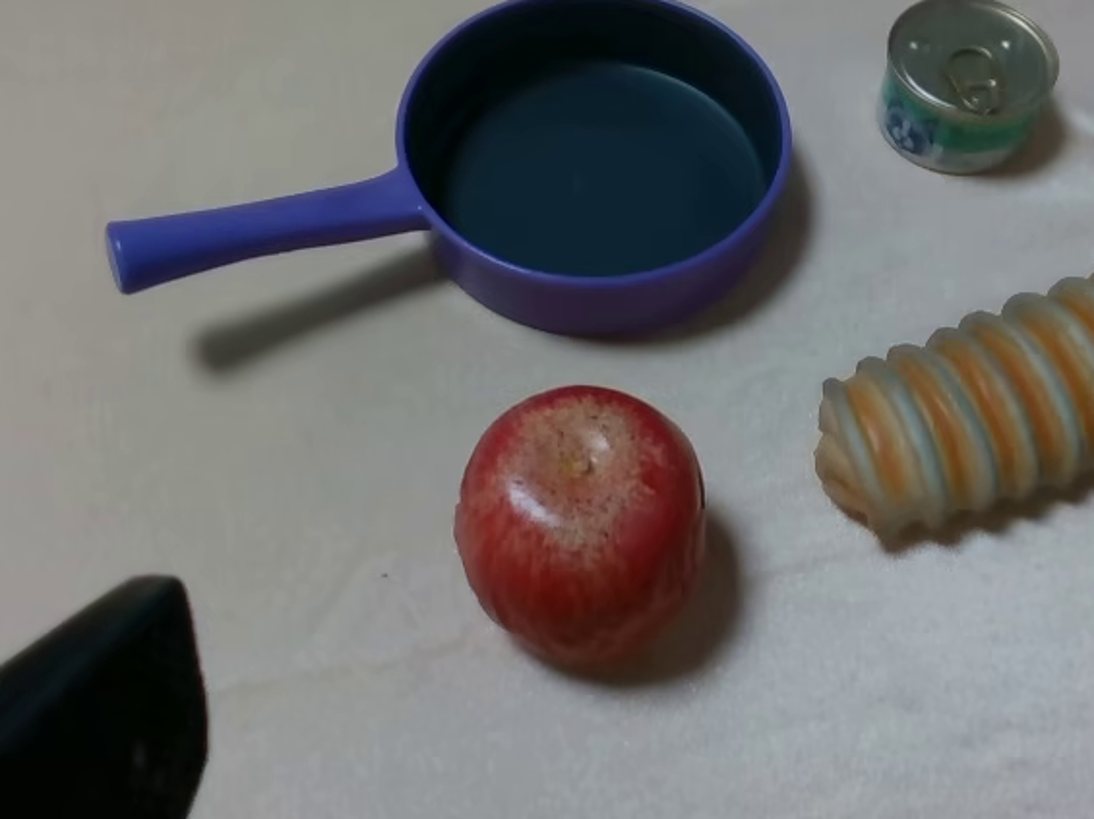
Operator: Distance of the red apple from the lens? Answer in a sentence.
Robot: The red apple appears at a camera distance of 31.5 cm.
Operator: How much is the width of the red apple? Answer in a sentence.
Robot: The red apple measures 7.5 cm across.
